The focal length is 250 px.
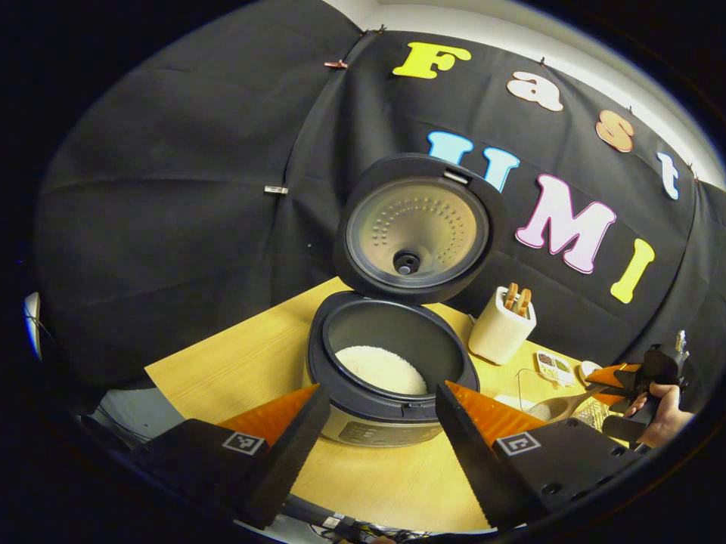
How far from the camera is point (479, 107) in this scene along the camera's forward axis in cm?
61.3

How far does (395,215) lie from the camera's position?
1.062 ft

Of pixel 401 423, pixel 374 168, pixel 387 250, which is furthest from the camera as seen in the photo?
pixel 387 250

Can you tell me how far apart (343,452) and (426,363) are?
21.8 centimetres

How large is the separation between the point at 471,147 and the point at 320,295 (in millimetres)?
757

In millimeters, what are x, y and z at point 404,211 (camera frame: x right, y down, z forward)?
(56, -95, 317)

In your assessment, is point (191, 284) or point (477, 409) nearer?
point (477, 409)

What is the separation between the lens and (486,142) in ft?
2.147

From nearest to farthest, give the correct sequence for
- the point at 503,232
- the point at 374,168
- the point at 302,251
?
1. the point at 374,168
2. the point at 503,232
3. the point at 302,251

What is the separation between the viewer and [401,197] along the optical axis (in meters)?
0.298

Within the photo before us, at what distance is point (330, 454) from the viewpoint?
240 mm

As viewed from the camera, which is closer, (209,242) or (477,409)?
(477,409)

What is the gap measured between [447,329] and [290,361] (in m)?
0.287

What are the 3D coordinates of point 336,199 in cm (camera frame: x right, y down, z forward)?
(-11.1, -33.0, 92.2)

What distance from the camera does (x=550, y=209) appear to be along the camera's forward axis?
2.057 ft

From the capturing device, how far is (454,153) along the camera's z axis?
71.5 centimetres

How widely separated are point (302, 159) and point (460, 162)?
0.621 m

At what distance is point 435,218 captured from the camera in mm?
319

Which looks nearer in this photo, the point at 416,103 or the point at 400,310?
the point at 400,310

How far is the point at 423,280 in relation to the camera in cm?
39.0

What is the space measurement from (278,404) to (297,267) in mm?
958

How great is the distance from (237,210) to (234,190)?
0.285ft

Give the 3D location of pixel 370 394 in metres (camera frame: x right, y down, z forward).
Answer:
(0.006, 0.143, 0.219)
